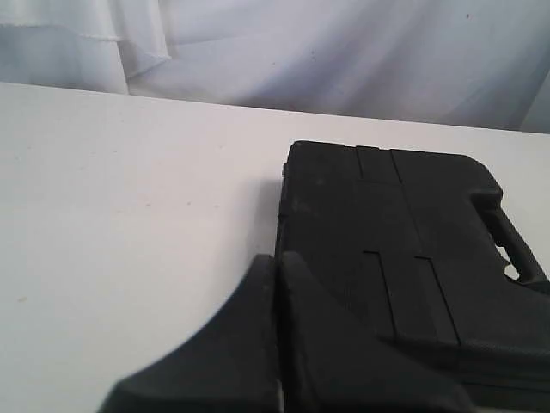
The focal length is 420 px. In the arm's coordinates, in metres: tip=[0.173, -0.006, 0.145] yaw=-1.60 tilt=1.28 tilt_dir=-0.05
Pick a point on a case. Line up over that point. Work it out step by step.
Case: pixel (404, 249)
Spot straight below the gripper: below the image
Gap right in the image ~ 0.105 m
Gap up in the image ~ 0.148 m
Image right, in the arm's axes = (cos(yaw), sin(yaw)) = (cos(-1.60), sin(-1.60)) = (-0.029, -1.000)
Image up, in the arm's axes = (-sin(yaw), cos(yaw)) = (1.000, -0.029)
Move = gap right * image right + gap up * image up = 0.105 * (-0.029, -1.000) + 0.148 * (1.000, -0.029) = (0.145, -0.109) m
Target = tip + move = (0.173, -0.006) + (0.145, -0.109) = (0.318, -0.115) m
Distance to move = sqrt(0.145**2 + (-0.109)**2) = 0.181 m
Lined up before moving (within 0.02 m)? 0.181 >= 0.02, so no
